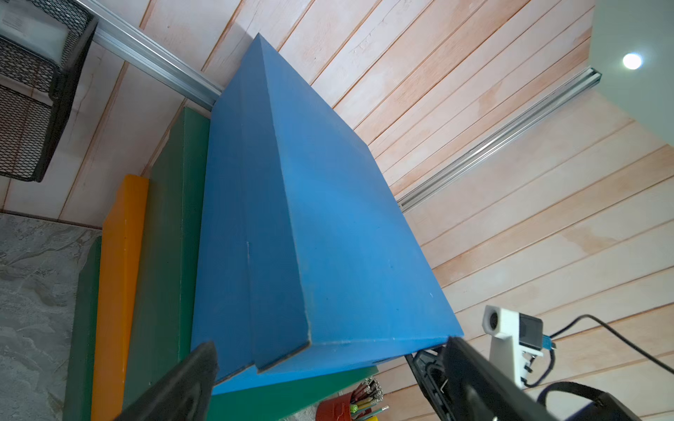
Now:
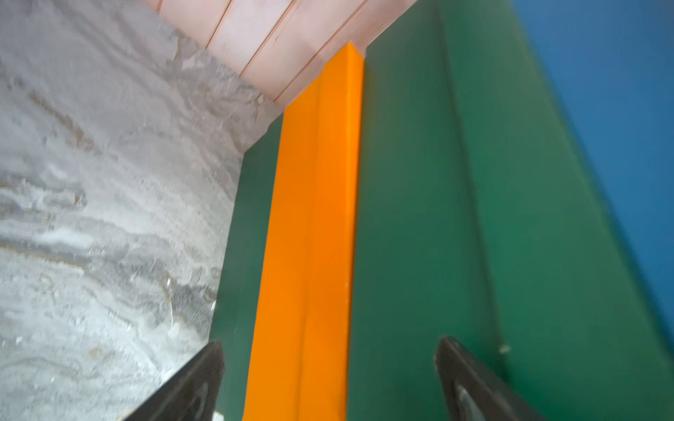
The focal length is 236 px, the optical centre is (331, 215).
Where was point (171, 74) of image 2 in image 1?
out of view
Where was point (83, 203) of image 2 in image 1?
out of view
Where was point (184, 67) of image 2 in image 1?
out of view
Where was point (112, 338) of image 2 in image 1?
out of view
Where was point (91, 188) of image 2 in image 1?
out of view
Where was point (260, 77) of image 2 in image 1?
[81, 216]
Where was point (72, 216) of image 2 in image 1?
out of view
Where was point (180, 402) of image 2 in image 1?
on the gripper
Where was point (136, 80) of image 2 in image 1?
out of view
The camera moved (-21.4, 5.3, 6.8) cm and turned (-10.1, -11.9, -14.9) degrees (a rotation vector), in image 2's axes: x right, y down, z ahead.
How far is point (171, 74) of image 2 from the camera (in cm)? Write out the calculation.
In image 1: out of view, so can't triangulate
Estimated depth ~ 34.5 cm
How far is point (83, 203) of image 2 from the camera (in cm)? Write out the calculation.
In image 1: out of view, so can't triangulate
Estimated depth ~ 24.6 cm
